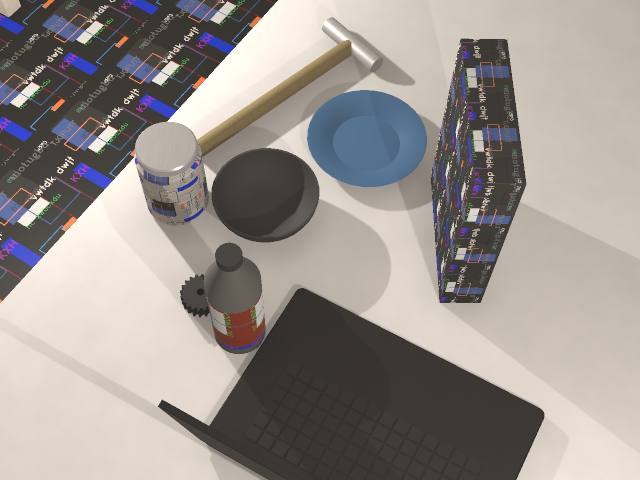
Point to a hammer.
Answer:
(295, 83)

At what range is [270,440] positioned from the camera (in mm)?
1078

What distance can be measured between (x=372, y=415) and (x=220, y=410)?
0.185 m

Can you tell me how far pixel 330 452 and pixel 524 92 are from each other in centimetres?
63.5

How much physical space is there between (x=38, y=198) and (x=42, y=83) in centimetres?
36.4

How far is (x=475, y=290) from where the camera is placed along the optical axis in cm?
115.6

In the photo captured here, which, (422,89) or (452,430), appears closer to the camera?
(452,430)

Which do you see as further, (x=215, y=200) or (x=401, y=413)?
(x=215, y=200)

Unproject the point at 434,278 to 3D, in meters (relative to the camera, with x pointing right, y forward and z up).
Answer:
(0.153, 1.206, -0.051)

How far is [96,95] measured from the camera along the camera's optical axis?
2371 mm

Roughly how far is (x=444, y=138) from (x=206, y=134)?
1.142 ft

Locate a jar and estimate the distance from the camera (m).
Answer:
(171, 173), 1.132 m

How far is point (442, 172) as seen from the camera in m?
1.173

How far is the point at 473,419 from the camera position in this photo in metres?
1.096

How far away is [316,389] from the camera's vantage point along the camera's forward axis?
3.649 feet

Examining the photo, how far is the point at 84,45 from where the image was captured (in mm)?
2457

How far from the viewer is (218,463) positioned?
1.076 meters

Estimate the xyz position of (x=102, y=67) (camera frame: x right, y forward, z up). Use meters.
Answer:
(-0.583, 2.419, 0.463)
